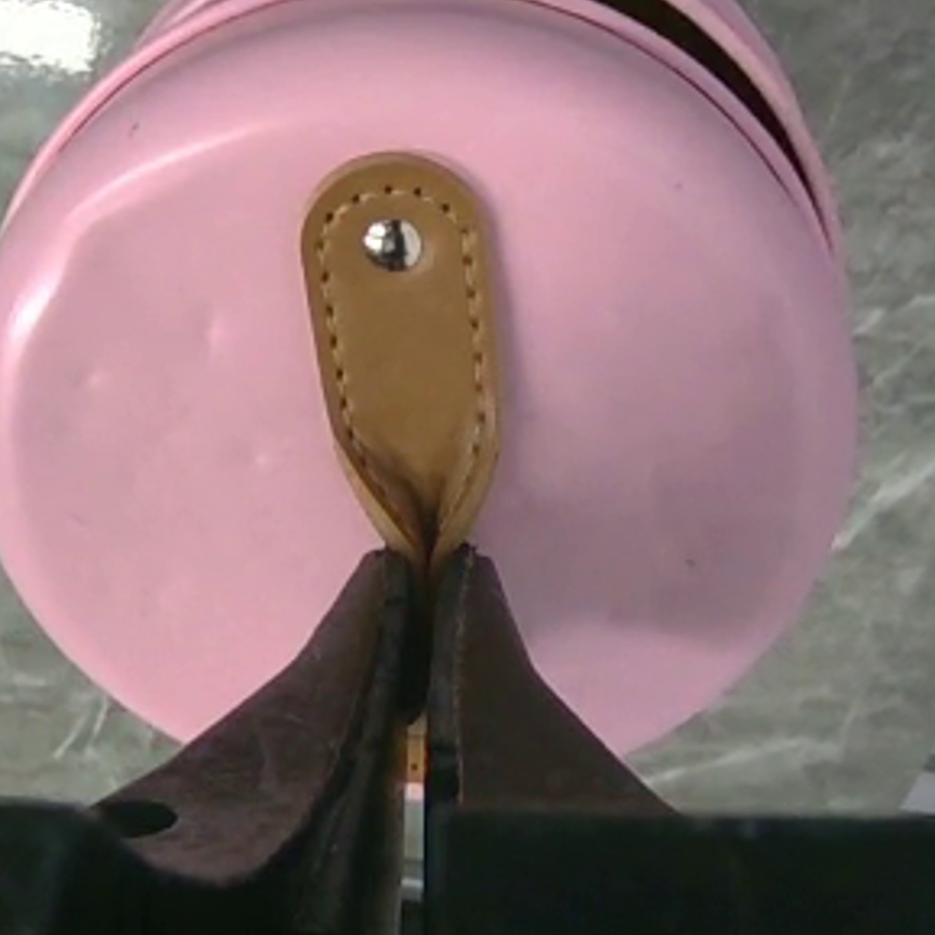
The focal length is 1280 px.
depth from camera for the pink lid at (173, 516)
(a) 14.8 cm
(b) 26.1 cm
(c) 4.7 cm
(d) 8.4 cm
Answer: a
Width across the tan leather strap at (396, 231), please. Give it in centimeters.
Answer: 1.8 cm
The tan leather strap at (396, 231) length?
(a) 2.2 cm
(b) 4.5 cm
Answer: b
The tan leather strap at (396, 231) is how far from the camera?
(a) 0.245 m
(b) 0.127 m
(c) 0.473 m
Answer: b
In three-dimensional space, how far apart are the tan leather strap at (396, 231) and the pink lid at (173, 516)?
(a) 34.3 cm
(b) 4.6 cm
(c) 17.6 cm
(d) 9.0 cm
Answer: b
